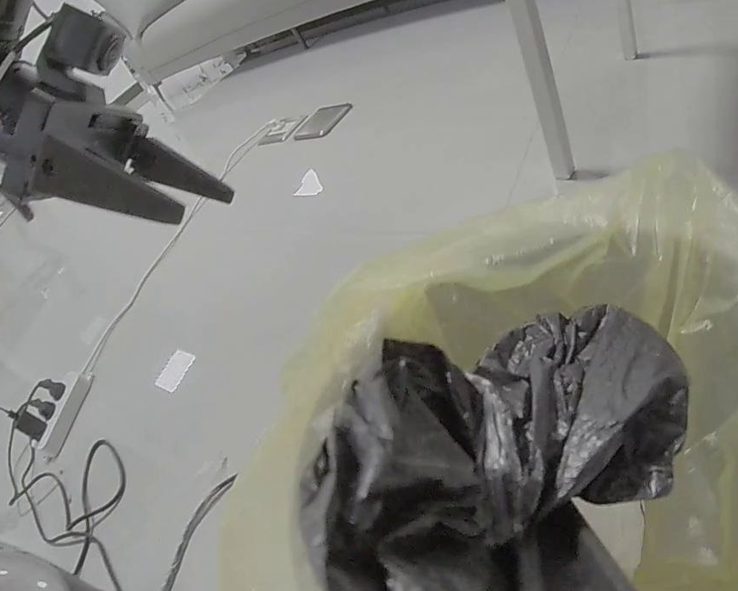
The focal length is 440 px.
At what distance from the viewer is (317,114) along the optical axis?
1140mm

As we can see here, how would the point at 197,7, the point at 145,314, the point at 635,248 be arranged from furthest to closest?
the point at 197,7, the point at 145,314, the point at 635,248

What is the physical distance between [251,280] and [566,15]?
97.6 centimetres

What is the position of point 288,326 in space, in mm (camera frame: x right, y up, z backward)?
(-114, -45, -651)

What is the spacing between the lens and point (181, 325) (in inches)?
31.31

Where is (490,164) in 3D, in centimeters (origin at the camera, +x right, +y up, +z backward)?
(18.7, 20.6, -66.2)

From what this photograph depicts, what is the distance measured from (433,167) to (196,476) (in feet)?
1.902

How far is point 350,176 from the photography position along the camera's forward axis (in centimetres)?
84.3

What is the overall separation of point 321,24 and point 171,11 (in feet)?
2.762

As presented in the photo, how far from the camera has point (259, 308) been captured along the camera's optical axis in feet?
2.329

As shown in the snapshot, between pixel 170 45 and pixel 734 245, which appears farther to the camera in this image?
pixel 170 45

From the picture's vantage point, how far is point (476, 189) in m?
0.640

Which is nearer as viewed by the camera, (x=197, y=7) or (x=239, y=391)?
(x=239, y=391)

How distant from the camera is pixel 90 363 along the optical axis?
87.6cm

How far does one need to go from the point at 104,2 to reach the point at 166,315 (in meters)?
2.113

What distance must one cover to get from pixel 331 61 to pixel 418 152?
894mm

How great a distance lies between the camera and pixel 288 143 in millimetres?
1105

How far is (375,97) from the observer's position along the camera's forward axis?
105.3 centimetres

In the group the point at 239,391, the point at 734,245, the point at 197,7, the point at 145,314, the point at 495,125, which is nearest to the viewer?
the point at 734,245

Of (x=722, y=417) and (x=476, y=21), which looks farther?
(x=476, y=21)

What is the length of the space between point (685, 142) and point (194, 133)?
65.02 inches

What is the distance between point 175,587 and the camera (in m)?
0.474

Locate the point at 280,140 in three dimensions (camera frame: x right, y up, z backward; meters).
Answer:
(-0.243, 0.393, -1.138)
